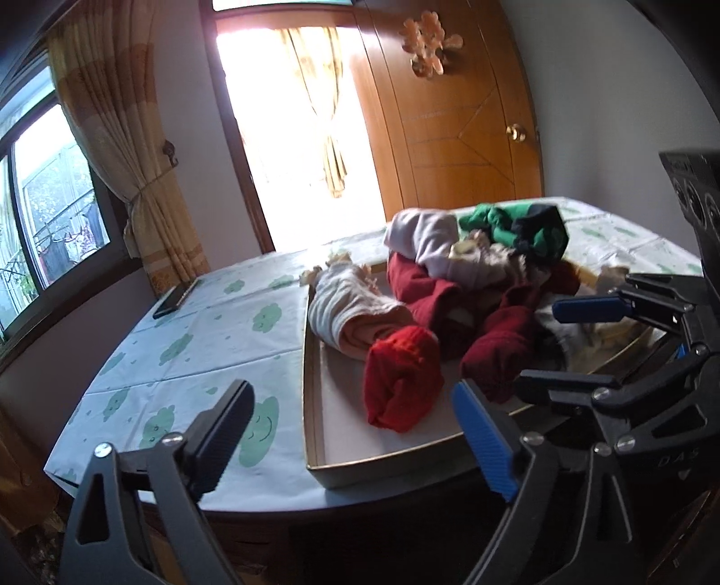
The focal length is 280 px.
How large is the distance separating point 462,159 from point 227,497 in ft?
4.241

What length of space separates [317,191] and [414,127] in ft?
4.619

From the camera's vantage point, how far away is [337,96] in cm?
188.3

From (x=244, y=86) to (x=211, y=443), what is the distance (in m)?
2.505

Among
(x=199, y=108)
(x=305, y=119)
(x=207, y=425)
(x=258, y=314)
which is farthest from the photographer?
(x=305, y=119)

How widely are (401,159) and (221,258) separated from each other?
39.93 inches

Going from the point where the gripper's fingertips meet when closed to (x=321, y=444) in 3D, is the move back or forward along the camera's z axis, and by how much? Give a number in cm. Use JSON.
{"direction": "forward", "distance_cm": 4.2}

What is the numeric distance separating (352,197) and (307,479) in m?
2.556

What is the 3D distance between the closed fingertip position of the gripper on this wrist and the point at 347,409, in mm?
82

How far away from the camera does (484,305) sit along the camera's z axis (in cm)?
21.8

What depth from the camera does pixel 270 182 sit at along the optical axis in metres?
2.105

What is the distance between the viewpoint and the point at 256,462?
168 mm

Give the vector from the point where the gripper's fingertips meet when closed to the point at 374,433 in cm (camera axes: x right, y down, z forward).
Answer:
(1.7, 5.3, 4.7)

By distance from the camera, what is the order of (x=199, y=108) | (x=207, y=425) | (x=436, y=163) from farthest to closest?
(x=436, y=163) > (x=199, y=108) > (x=207, y=425)

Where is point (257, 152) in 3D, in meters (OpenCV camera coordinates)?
(-0.779, -1.293, 1.938)

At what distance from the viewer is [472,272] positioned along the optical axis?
213mm

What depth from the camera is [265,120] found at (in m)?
1.828

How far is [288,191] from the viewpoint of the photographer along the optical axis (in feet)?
7.268

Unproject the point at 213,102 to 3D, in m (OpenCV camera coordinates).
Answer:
(-0.556, -0.829, 0.776)

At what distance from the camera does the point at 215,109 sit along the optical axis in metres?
0.797

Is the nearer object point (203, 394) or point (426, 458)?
point (426, 458)

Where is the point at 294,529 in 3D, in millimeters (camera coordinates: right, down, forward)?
(-35, 137, 128)

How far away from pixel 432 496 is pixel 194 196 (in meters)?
1.160

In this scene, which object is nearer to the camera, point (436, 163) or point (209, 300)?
point (209, 300)

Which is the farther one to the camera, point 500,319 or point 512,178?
point 512,178

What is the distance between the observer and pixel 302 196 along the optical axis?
229.2 centimetres

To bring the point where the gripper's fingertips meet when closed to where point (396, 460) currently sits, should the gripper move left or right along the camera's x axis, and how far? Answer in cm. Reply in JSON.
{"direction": "right", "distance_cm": 2.4}
